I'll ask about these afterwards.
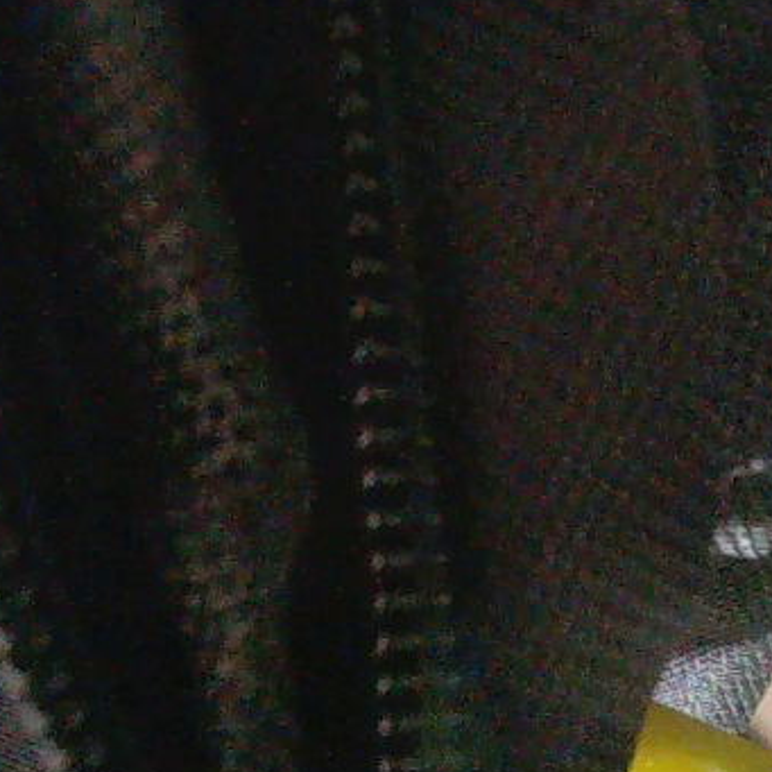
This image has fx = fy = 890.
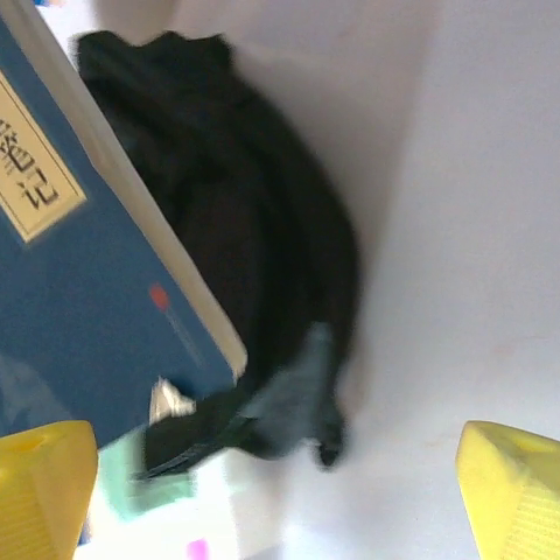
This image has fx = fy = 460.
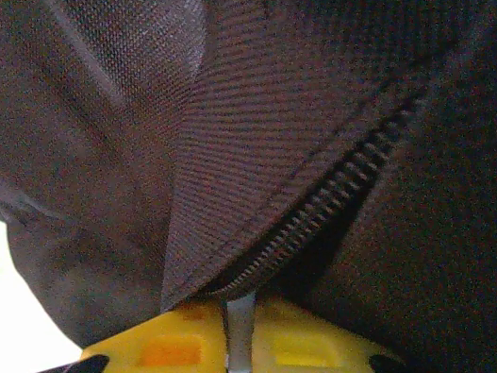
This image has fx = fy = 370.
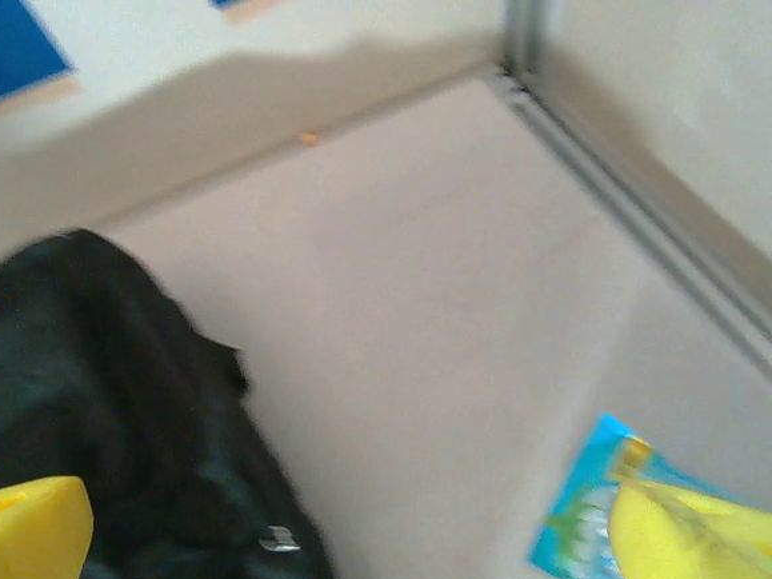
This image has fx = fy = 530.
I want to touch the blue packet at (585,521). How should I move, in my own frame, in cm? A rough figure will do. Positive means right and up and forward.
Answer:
[13, -15, 13]
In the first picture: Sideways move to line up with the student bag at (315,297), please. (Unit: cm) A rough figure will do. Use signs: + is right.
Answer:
-1
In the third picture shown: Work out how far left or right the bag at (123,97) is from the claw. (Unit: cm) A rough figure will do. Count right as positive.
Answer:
-3
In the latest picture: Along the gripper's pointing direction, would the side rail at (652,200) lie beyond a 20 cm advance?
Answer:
yes
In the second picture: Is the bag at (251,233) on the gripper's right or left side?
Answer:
left
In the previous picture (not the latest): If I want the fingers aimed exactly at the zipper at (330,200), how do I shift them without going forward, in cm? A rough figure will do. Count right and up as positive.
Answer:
[1, 5]
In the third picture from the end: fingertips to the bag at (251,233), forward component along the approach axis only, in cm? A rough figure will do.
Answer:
19
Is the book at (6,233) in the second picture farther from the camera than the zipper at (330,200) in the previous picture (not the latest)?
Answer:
yes
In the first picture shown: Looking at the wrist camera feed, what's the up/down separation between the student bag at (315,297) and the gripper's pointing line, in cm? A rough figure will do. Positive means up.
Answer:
5
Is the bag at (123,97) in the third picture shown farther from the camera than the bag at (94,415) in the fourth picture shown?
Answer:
no
